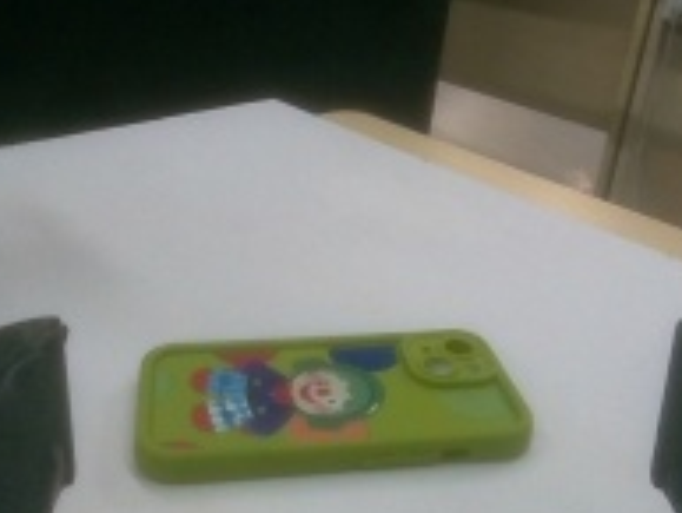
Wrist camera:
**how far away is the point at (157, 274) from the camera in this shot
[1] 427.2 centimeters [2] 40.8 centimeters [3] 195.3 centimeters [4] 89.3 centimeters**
2

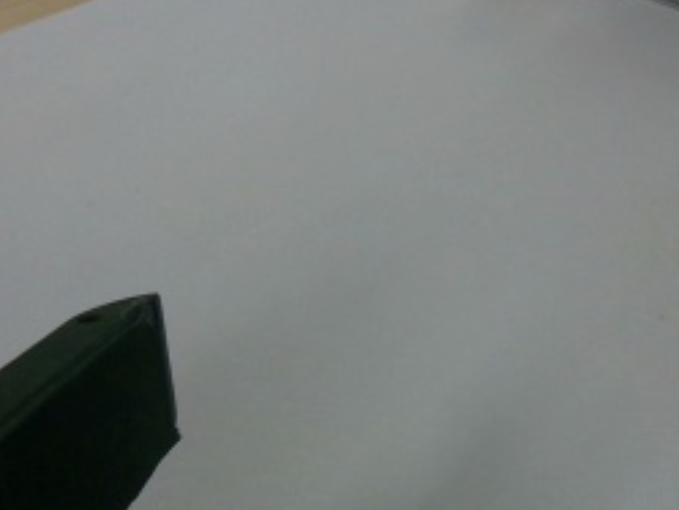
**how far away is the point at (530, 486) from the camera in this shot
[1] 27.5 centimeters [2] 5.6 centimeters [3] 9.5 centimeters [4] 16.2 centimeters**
4

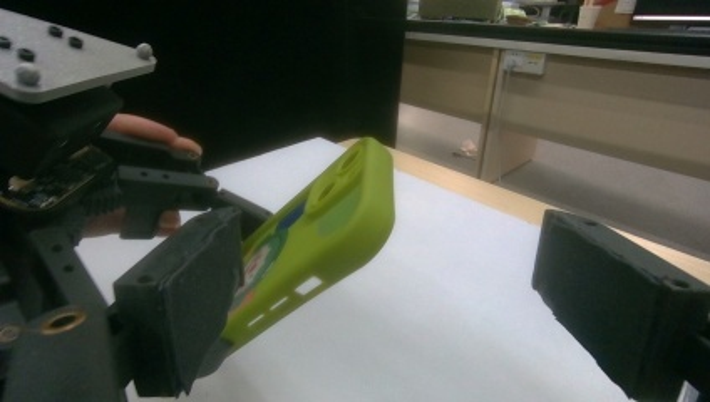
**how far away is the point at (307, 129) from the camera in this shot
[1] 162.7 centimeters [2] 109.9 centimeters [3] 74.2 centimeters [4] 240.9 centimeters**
1

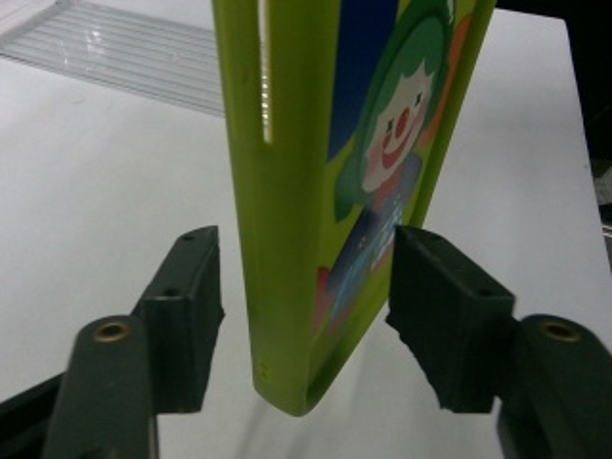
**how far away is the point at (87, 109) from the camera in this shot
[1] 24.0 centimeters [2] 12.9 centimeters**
1

